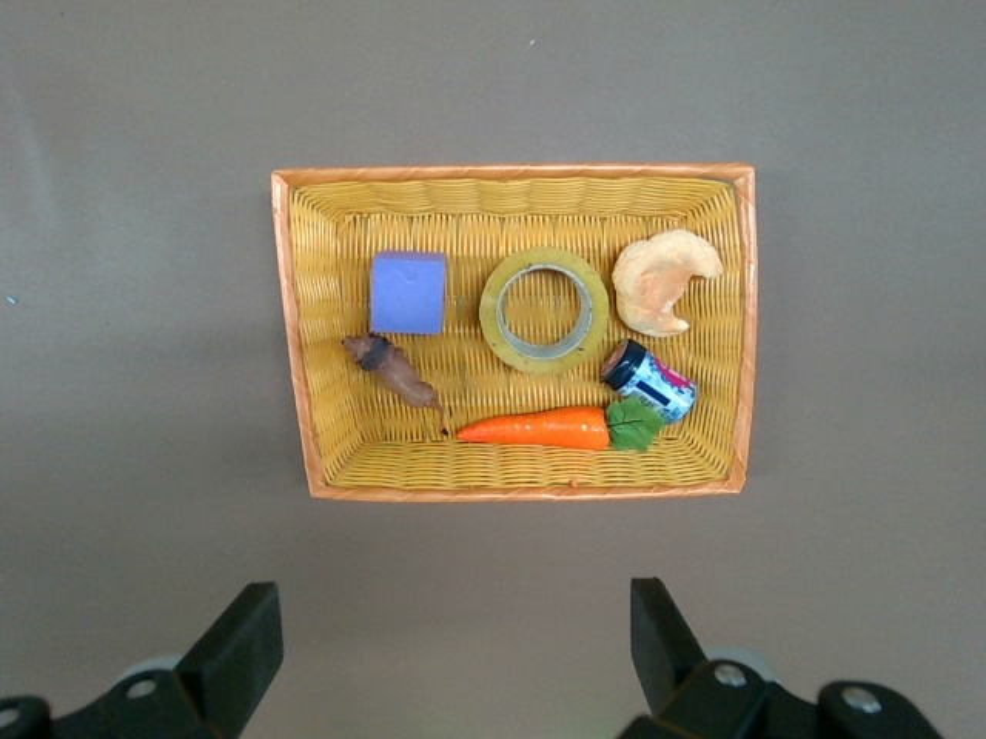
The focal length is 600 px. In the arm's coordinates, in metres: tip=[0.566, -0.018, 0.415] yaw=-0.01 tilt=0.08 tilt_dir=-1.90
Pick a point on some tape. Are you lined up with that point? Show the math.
Tape: at (489, 311)
Going straight down, the gripper lands at: (492, 352)
Error right in the image: about -0.001 m
Error up in the image: about 0.042 m
Image right, in the arm's axes = (cos(yaw), sin(yaw)) = (cos(-0.01), sin(-0.01)) = (1.000, -0.010)
Image up, in the arm's axes = (-sin(yaw), cos(yaw)) = (0.010, 1.000)
Move = error right * image right + error up * image up = -0.001 * (1.000, -0.010) + 0.042 * (0.010, 1.000) = (-0.001, 0.042) m
Goal = tip + move = (0.566, -0.018) + (-0.001, 0.042) = (0.565, 0.024) m
Distance to move = sqrt((-0.001)^2 + 0.042^2) = 0.042 m
Lined up (within 0.02 m)? 0.042 >= 0.02, so no
